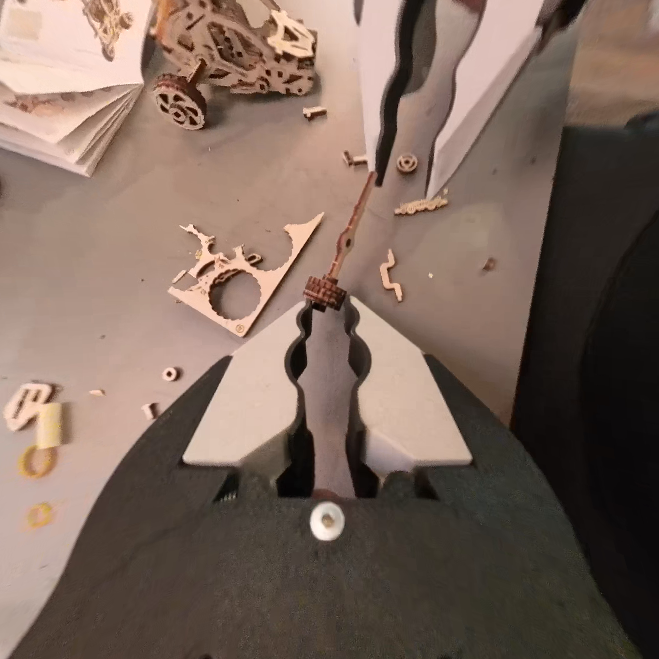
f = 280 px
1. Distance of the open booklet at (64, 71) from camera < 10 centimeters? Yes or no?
no
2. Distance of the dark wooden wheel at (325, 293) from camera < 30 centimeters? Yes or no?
yes
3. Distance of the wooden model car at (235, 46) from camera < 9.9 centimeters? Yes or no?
no
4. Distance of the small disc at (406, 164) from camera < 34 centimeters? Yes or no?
yes
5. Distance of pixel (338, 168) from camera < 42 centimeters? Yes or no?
yes
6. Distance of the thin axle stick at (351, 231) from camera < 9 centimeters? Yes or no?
no
